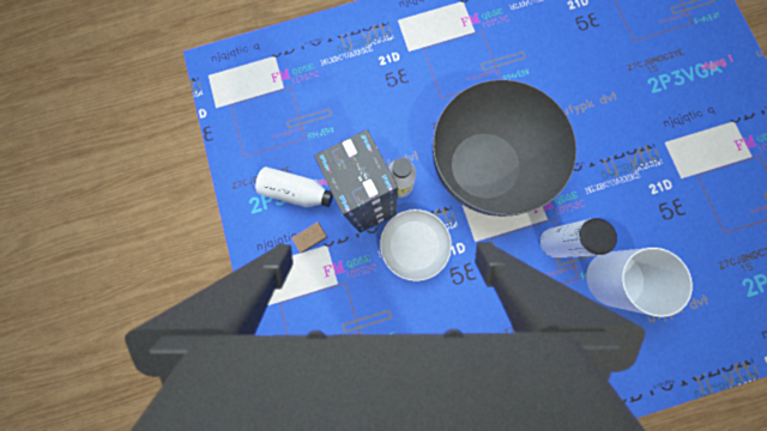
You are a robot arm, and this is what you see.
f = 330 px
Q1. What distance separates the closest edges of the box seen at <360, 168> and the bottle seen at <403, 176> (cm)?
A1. Roughly 1 cm.

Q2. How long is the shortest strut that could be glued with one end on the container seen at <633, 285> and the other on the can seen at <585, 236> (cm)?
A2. Roughly 4 cm.

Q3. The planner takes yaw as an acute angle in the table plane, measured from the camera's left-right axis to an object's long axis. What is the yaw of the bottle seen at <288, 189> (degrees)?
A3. Roughly 16°.

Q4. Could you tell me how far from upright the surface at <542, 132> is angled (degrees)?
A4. Roughly 24°.

